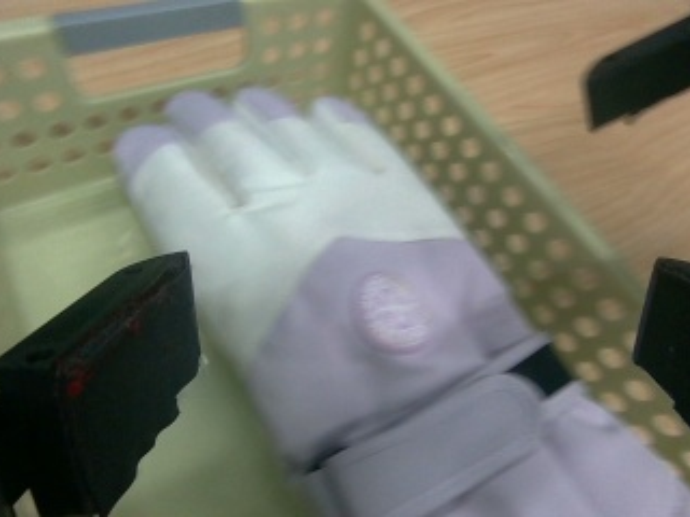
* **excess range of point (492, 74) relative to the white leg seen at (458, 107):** No white leg in this image
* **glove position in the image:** (348, 270)
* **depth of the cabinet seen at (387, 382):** Not in frame
